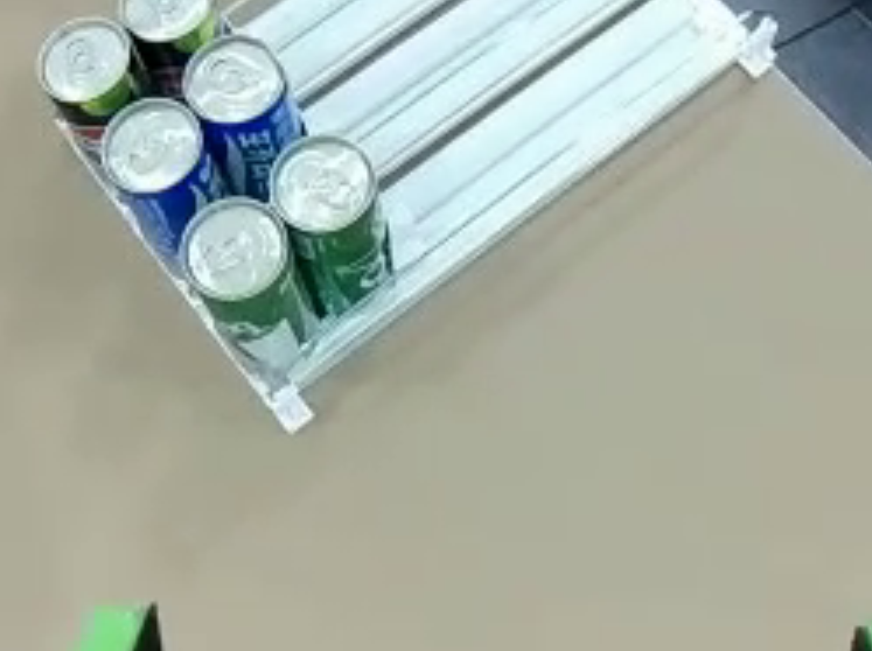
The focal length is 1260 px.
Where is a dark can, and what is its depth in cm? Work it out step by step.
Position in the image: (232, 85)
Edge pixels: (208, 137), (289, 96)
Apparent size = √((289 − 208)² + (137 − 96)²) = 91 px
Real size ≈ 4.5 cm
Distance from the camera = focal length × real size / apparent size = 1260 × 4.5 / 91 = 62.3 cm
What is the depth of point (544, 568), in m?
0.676
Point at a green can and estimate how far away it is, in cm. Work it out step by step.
Position in the image: (320, 183)
Edge pixels: (293, 238), (381, 203)
Apparent size = √((381 − 293)² + (238 − 203)²) = 95 px
Real size ≈ 4.5 cm
Distance from the camera = focal length × real size / apparent size = 1260 × 4.5 / 95 = 59.7 cm
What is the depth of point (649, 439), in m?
0.698
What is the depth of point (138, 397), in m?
0.709
